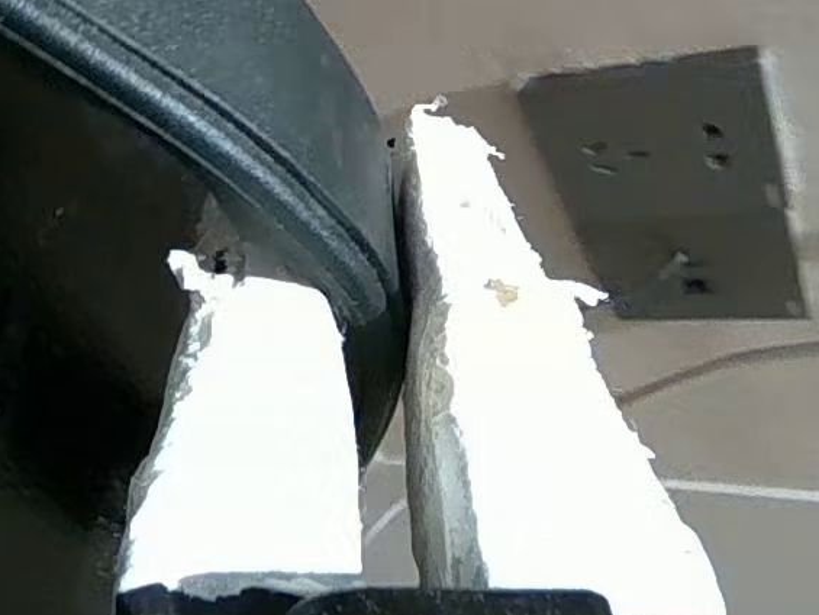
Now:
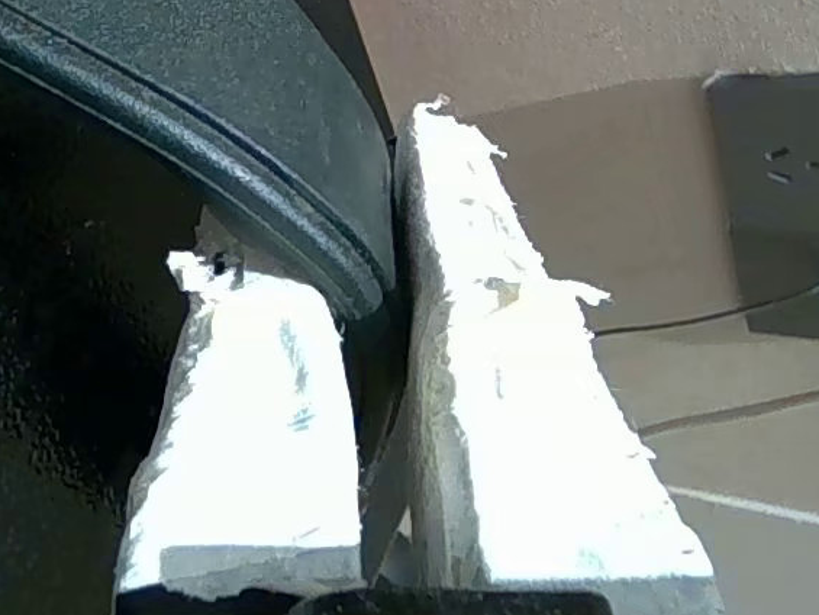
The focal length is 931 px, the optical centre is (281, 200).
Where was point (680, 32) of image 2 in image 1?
[481, 41]
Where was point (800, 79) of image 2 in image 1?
[600, 73]
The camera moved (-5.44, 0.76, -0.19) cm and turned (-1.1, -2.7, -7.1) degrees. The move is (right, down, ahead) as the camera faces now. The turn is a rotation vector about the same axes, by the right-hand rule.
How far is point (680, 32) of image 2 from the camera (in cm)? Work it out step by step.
Same point in image 1: (481, 41)
Lens distortion: small
Corrected for the turn = (481, 41) rotated by (1.1, 2.7, 7.1) degrees = (548, 50)
Disparity in x = 548 − 680 = -132 px
Pixels from centre = 548 − 281 = 267 px
Depth = (focal length × move right − pixels from centre × move ahead) / disparity = (931 × (-5.44) − 267 × (-0.19)) / (-132) = (-5064.64 − (-50.73)) / (-132) = -5013.91 / (-132) = 38.0 cm
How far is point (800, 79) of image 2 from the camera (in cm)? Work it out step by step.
Same point in image 1: (600, 73)
Lens distortion: small
Corrected for the turn = (600, 73) rotated by (1.1, 2.7, 7.1) degrees = (665, 96)
Disparity in x = 665 − 800 = -135 px
Pixels from centre = 665 − 281 = 384 px
Depth = (focal length × move right − pixels from centre × move ahead) / disparity = (931 × (-5.44) − 384 × (-0.19)) / (-135) = (-5064.64 − (-72.96)) / (-135) = -4991.68 / (-135) = 37.0 cm
